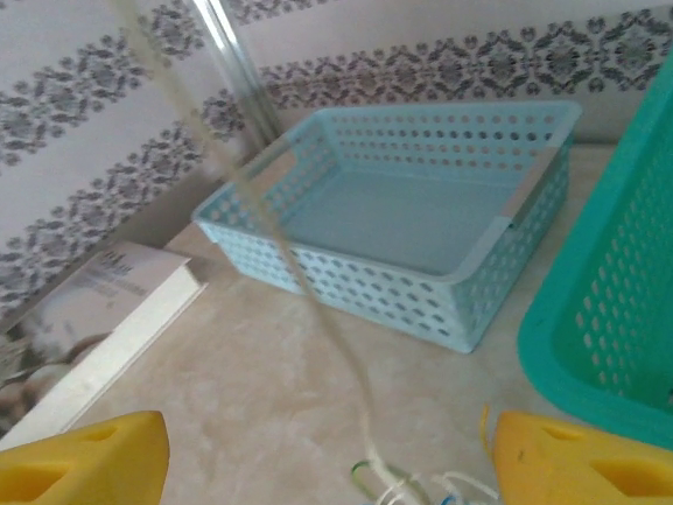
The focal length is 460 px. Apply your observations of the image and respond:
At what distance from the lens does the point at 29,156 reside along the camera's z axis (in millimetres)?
528

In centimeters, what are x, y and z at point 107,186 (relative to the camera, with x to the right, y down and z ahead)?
(-30.2, -8.8, 59.9)

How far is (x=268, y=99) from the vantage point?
2.403 feet

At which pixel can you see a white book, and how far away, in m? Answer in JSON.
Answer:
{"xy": [96, 338], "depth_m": 0.421}

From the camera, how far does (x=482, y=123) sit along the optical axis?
1.356ft

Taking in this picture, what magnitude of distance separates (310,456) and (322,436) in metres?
0.015

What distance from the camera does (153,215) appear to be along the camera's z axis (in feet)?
2.144

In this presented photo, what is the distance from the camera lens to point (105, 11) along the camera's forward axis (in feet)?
1.846

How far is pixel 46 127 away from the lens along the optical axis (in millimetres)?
535

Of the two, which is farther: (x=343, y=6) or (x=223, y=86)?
(x=223, y=86)

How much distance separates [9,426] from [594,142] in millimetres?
604

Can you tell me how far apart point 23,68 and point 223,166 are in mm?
287

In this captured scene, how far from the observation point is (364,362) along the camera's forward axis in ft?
1.130

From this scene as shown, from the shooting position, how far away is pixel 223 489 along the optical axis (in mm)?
304

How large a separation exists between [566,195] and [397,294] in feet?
0.653

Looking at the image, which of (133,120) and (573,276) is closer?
(573,276)

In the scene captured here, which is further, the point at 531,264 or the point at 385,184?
the point at 385,184

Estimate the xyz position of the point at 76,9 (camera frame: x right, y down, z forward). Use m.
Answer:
(-0.308, -0.288, 0.539)
